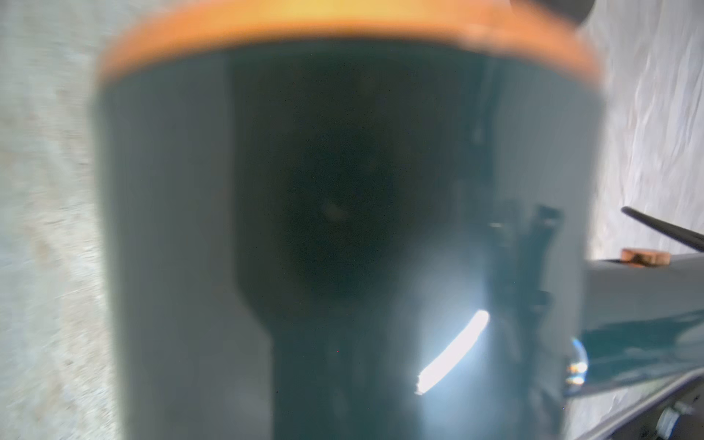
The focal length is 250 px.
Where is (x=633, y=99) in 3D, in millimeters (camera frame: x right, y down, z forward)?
(393, -165, 332)

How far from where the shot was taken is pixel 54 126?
0.185 meters

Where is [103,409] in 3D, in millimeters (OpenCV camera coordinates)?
(-194, 136, 198)

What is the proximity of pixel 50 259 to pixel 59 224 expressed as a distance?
26mm

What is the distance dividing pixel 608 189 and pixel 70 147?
0.581m

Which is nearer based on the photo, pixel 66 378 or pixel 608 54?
pixel 66 378

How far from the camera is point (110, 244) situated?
7.17 inches

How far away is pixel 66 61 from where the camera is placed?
186 millimetres

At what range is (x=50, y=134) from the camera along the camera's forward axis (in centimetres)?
18.5

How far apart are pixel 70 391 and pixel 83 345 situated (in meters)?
0.035

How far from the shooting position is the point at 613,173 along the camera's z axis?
1.081 feet

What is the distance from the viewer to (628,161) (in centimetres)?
33.5

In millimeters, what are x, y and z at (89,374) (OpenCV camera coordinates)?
(-202, 108, 195)

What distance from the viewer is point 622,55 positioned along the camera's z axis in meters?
0.324

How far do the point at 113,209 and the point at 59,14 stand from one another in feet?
0.482

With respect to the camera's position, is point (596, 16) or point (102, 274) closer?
point (102, 274)

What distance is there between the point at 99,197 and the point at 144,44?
114mm

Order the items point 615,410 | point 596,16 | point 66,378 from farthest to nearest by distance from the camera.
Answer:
point 615,410, point 596,16, point 66,378

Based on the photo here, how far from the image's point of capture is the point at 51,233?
0.613 ft

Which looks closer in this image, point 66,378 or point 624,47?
point 66,378

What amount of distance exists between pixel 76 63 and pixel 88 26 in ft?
0.095

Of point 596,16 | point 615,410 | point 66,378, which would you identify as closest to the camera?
point 66,378

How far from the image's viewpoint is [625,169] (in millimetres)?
334
